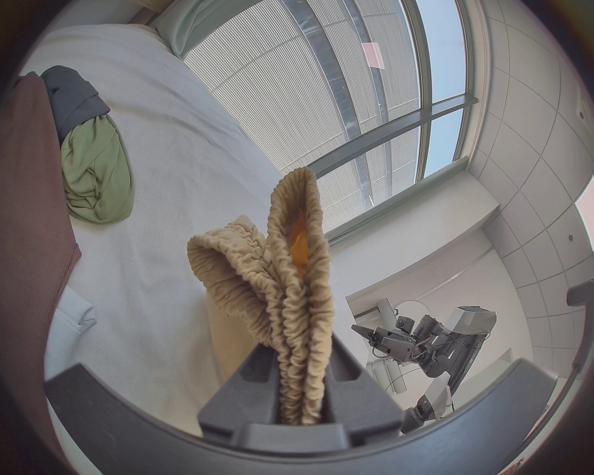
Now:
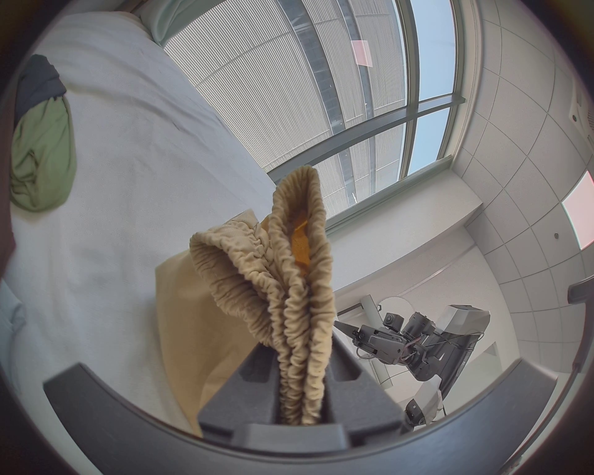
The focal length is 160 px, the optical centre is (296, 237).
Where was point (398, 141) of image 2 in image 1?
[414, 143]
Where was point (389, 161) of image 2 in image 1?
[405, 164]
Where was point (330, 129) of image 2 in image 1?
[345, 131]
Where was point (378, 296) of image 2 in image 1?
[395, 300]
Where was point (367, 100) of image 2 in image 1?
[381, 101]
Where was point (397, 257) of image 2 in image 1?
[413, 260]
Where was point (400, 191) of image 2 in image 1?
[417, 194]
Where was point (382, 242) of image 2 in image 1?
[399, 245]
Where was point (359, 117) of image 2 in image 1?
[373, 118]
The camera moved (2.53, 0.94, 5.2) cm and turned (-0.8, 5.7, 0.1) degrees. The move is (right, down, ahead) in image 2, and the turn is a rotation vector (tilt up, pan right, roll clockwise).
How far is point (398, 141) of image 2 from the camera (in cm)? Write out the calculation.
In image 1: (414, 143)
Lens distortion: too large to triangulate
Estimated depth ≈ 153.5 cm
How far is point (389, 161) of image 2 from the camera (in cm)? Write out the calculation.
In image 1: (405, 164)
Lens distortion: too large to triangulate
Estimated depth ≈ 175.9 cm
